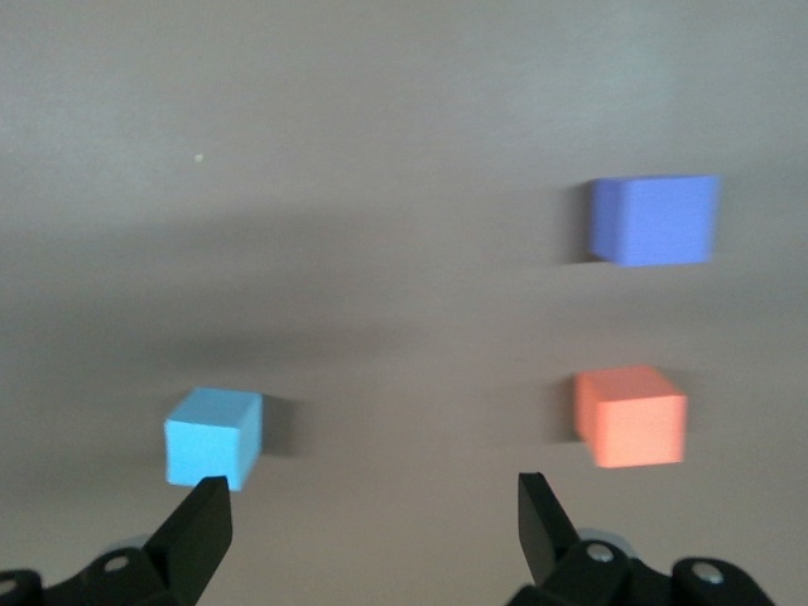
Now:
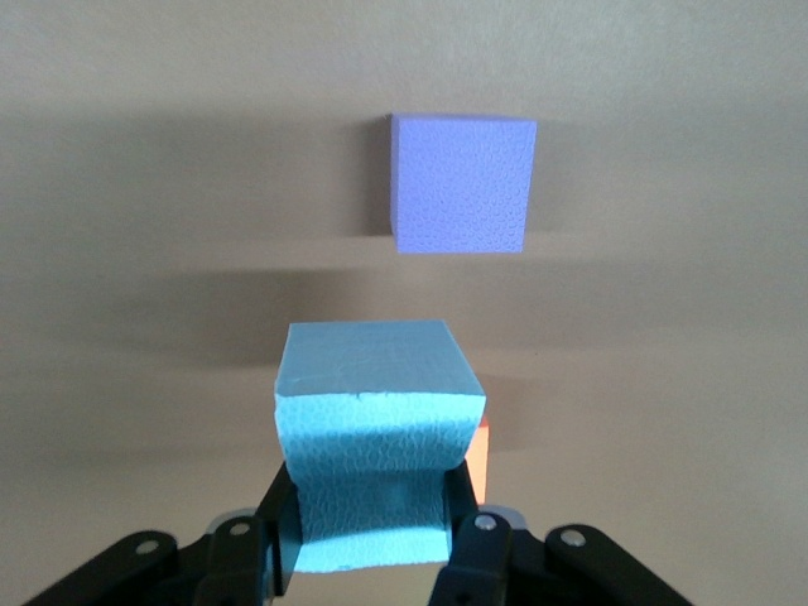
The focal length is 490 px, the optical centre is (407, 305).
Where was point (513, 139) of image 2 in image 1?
[693, 190]
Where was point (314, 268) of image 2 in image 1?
[531, 288]
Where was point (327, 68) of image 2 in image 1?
[549, 155]
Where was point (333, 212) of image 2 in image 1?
[547, 249]
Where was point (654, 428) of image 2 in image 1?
out of view
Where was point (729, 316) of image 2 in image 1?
out of view
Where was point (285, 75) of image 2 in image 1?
[522, 161]
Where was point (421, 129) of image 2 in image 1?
[636, 188]
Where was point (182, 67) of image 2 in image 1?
[458, 161]
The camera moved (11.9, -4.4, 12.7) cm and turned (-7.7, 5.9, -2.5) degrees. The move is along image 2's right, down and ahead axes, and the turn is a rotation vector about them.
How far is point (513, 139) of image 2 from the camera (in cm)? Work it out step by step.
Same point in image 1: (693, 190)
Lens distortion: small
With the camera's turn undone = (693, 190) rotated by (7.7, -5.9, 2.5) degrees = (644, 138)
Parallax in x = 644 - 513 = 131 px
Pixels from centre = 644 - 407 = 237 px
Depth = (focal length · move right - pixels from centre · move ahead) / parallax = (490 · 11.9 - 237 · 12.7) / 131 = (5831 - 3009.9) / 131 = 2821.1 / 131 = 21.5 cm
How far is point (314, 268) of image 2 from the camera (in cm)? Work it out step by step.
Same point in image 1: (531, 288)
Lens distortion: small
With the camera's turn undone = (531, 288) rotated by (7.7, -5.9, 2.5) degrees = (482, 227)
Parallax in x = 482 - 314 = 168 px
Pixels from centre = 482 - 407 = 75 px
Depth = (focal length · move right - pixels from centre · move ahead) / parallax = (490 · 11.9 - 75 · 12.7) / 168 = (5831 - 952.5) / 168 = 4878.5 / 168 = 29.0 cm
